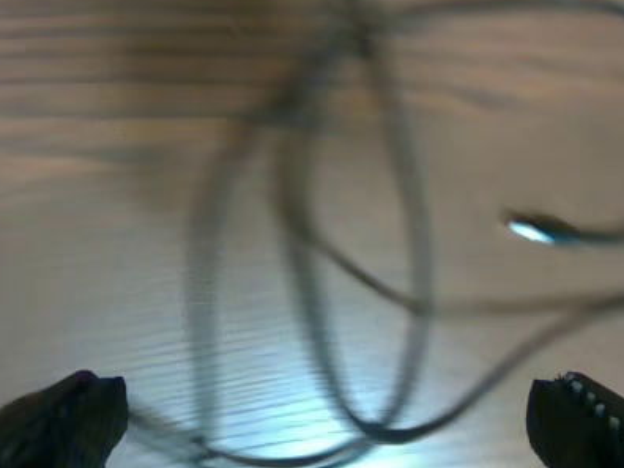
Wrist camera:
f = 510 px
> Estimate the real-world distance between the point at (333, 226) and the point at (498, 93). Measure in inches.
4.2
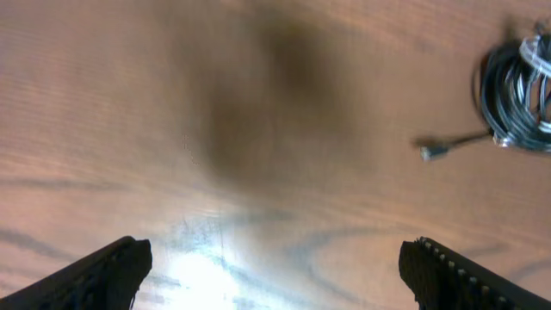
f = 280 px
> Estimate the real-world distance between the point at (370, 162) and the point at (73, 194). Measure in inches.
10.4
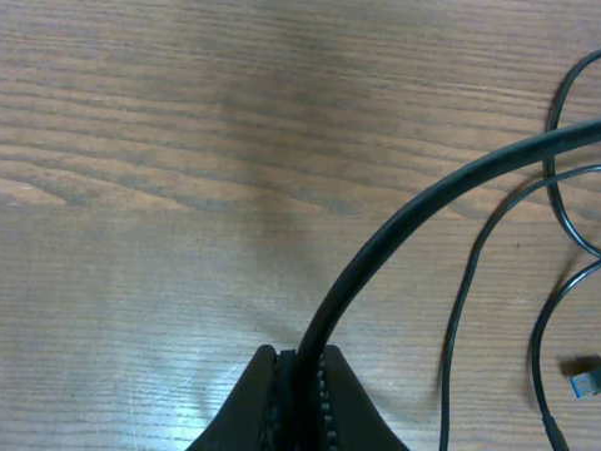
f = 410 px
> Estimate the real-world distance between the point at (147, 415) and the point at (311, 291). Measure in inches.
4.7
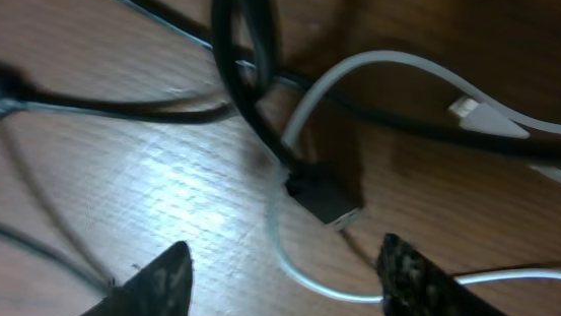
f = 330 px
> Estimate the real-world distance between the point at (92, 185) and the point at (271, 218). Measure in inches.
2.9
